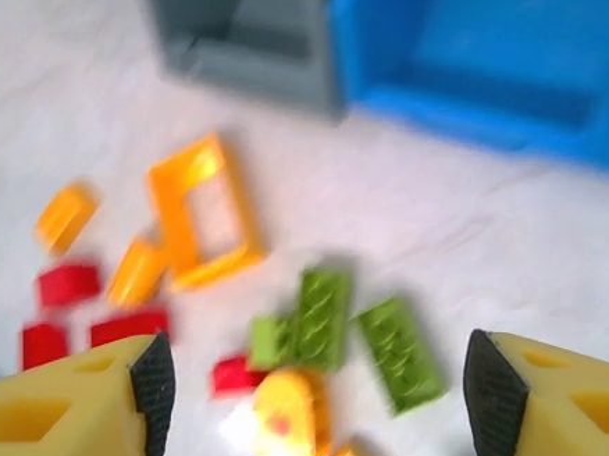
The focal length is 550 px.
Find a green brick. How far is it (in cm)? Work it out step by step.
Location: (409, 370)
Edge pixels: (376, 364), (426, 343)
Span in pixels = √((426 - 376)² + (364 - 343)²) = 54 px
Physical span ≈ 3.3 cm
Depth = focal length × physical span / span in pixels = 550 × 3.3 / 54 = 33.6 cm
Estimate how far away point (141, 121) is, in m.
0.487
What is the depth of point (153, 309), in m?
0.413
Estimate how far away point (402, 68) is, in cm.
38.1
